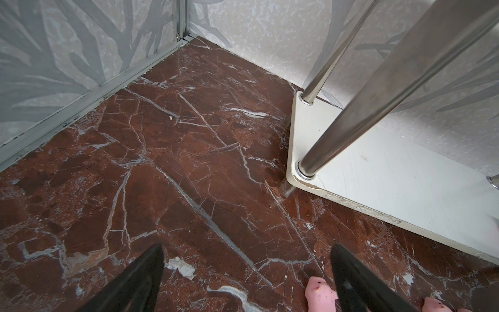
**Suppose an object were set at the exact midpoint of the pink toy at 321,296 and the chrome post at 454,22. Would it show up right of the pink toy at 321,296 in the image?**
yes

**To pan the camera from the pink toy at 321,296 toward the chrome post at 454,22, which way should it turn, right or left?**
right

